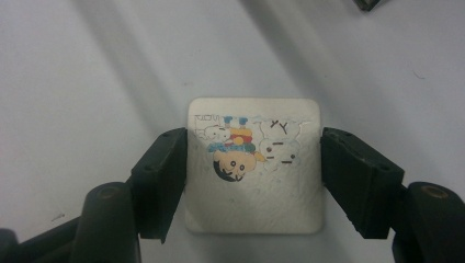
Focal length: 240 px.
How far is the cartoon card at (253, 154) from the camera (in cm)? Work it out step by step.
Real size ~ 4.9 cm
Endpoints: (253, 99), (253, 232)
Size in the image = 232 - 99 = 133 px
Depth = focal length * real size / size in the image = 240 * 4.9 / 133 = 8.8 cm
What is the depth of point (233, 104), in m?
0.091
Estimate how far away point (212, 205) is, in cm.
8.7
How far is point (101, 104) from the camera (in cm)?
11.2
